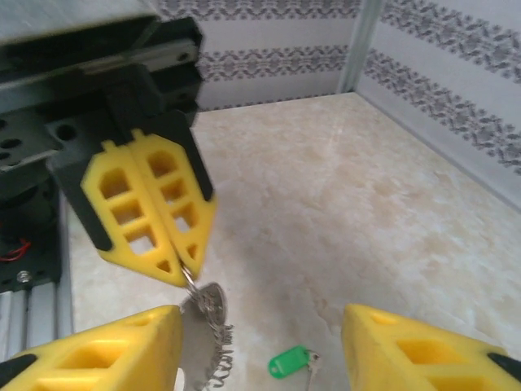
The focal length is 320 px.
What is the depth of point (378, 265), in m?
0.450
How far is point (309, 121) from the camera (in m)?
0.729
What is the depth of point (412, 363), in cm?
6.0
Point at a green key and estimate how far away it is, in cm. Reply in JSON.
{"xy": [294, 358], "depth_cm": 34.2}
